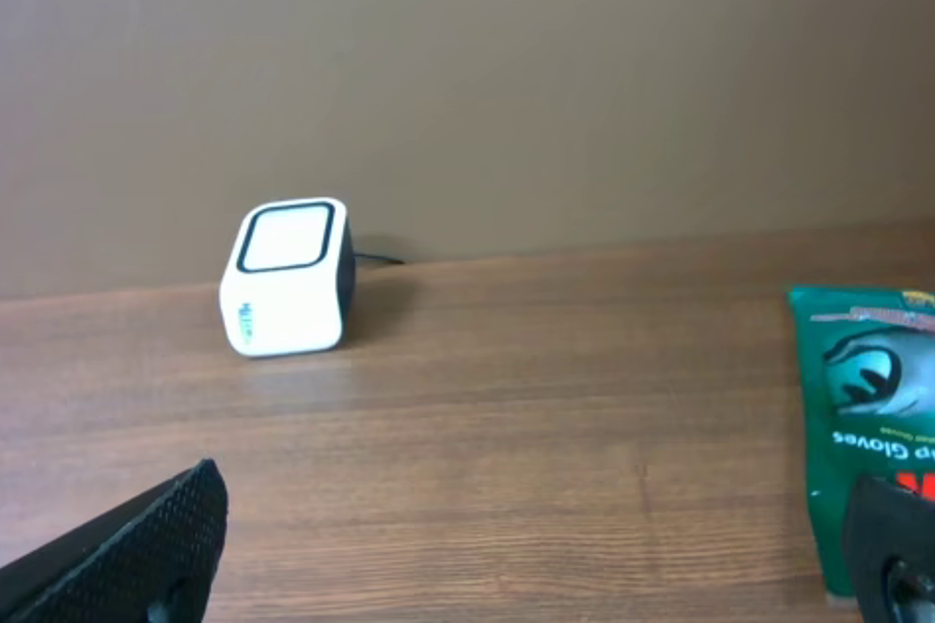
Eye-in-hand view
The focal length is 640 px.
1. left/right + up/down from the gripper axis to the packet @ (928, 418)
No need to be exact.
8 in right, 6 in down
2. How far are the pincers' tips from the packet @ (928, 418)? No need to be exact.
13 in
